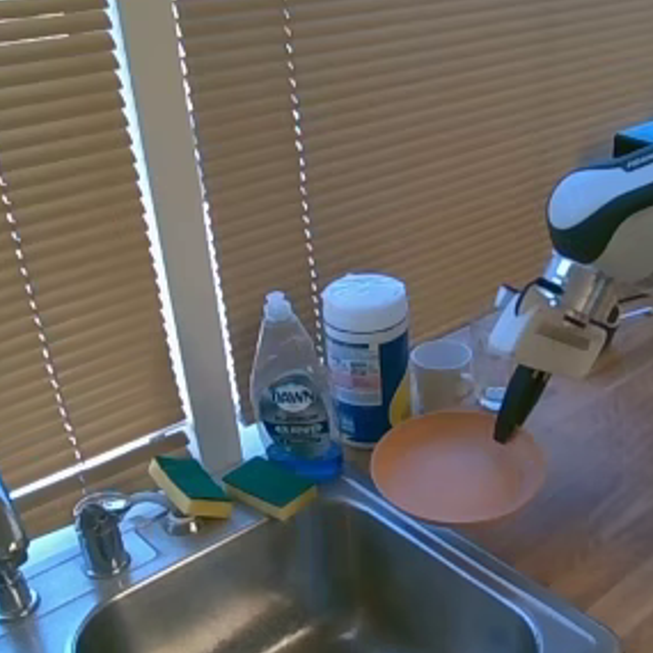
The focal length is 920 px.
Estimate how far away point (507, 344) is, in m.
1.00
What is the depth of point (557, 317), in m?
1.04
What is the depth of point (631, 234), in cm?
91.4
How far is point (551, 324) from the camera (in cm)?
104.1
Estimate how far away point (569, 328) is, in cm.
107.7
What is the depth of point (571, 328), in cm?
108.1
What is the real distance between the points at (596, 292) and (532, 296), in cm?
8.1
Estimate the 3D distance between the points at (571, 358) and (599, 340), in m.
0.05
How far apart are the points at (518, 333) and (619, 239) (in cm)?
15.5
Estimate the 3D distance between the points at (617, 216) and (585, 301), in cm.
16.7
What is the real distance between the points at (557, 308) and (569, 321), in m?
0.03
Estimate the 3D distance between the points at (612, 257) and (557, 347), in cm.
17.0
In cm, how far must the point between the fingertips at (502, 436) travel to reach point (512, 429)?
2.0
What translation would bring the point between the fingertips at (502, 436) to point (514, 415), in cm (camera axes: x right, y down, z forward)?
1.2, -2.5, -2.0
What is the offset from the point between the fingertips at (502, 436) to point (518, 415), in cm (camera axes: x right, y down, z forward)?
1.8, -2.5, -1.7
